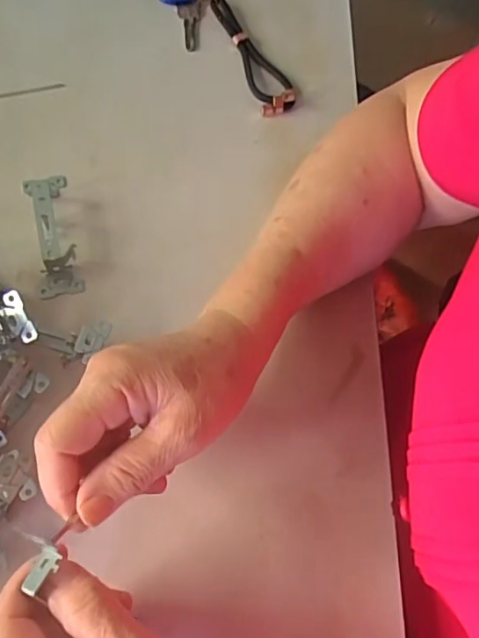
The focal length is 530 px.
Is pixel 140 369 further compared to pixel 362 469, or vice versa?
pixel 362 469

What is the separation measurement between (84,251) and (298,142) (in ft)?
0.668

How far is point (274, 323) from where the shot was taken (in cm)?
30.7

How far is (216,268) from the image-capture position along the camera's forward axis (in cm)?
40.8

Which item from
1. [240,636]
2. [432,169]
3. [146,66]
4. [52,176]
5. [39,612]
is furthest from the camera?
[146,66]

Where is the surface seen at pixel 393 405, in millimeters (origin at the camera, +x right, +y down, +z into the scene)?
(124, 74, 439)

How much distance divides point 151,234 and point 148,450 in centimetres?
21.0

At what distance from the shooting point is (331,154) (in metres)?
0.372

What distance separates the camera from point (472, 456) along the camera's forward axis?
0.831ft

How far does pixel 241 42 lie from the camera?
50.9 cm

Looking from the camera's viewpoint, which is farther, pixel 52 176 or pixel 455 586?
pixel 52 176

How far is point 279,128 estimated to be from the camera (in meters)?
0.483

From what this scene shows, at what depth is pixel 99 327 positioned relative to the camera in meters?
0.360

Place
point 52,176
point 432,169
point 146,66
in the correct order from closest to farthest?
point 432,169
point 52,176
point 146,66

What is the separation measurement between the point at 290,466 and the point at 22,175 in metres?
0.311

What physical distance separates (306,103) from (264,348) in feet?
0.923

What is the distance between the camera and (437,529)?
0.265 meters

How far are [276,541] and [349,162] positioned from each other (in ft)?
0.825

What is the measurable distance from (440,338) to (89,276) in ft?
0.818

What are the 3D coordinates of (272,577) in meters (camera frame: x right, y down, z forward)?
(0.021, 0.169, 0.327)

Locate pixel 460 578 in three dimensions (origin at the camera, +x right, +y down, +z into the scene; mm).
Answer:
(102, 123, 242)

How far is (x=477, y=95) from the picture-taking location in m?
0.317

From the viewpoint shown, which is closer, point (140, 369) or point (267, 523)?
point (140, 369)
